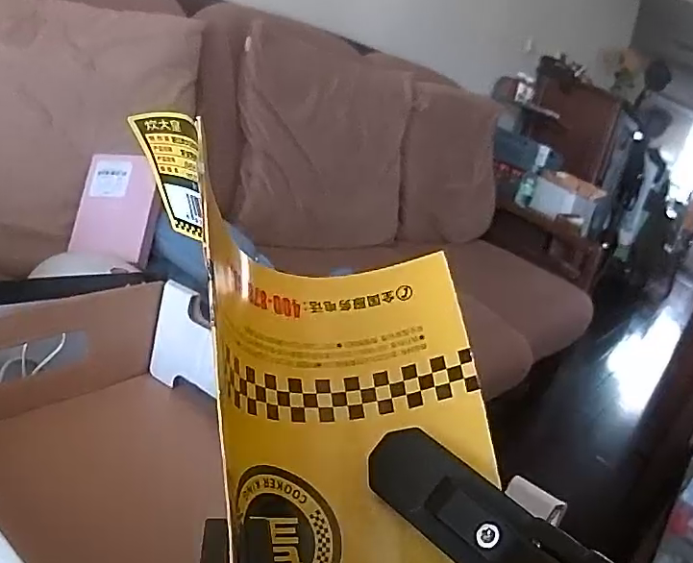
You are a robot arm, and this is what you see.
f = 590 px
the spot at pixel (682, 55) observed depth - 150 in
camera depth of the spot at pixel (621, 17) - 137 in
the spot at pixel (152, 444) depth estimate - 11 in
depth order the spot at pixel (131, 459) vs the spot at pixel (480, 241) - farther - the spot at pixel (480, 241)
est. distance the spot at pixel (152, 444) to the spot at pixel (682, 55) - 191 in
